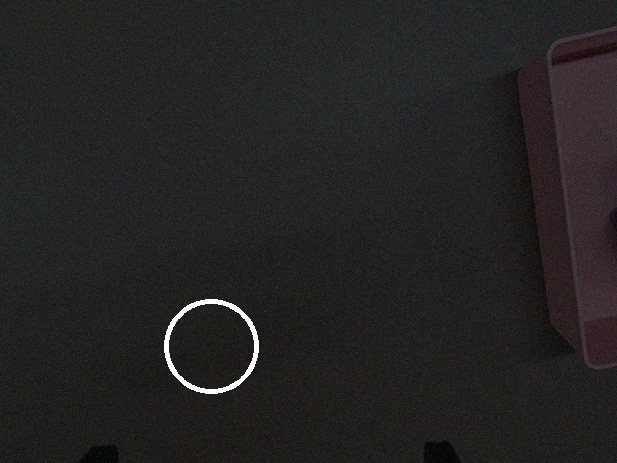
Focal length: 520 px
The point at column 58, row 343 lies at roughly 62.6 cm from the camera.
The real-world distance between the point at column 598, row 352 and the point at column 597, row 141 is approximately 23.0 cm.
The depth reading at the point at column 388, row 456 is 63.5 cm.
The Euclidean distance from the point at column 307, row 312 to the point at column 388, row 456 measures 21.6 cm.
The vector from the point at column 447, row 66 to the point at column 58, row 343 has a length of 55.8 cm.
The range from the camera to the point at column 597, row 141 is 57.2 cm.
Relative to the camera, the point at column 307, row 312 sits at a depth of 61.0 cm.
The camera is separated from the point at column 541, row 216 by 56.7 cm.
